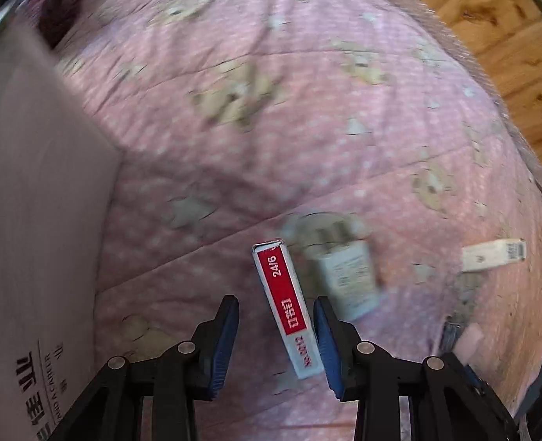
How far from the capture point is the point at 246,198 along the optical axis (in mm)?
140

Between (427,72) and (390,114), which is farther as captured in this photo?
(427,72)

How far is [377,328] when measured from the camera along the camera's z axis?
0.490 ft

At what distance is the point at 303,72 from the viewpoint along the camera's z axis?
162mm

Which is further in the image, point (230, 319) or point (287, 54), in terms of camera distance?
point (287, 54)

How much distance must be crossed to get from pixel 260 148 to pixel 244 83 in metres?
0.054

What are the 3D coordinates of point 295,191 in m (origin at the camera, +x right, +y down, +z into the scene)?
(0.015, -0.018, 0.147)

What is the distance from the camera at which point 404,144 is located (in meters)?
0.176

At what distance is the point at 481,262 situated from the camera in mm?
156

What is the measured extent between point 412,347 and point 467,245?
0.119m

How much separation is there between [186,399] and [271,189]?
11.9 cm

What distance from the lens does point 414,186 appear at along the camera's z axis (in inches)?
6.78

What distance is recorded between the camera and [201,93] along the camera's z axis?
0.142m

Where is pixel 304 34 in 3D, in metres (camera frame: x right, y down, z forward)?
(0.029, -0.172, 0.171)

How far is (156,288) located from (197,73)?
5.74 inches

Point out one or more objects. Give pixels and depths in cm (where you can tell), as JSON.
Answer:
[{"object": "red-and-white staple box", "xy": [287, 311], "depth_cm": 10.1}, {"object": "cardboard box", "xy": [29, 216]}]

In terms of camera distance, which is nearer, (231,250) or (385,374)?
(385,374)

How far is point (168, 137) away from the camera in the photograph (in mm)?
134
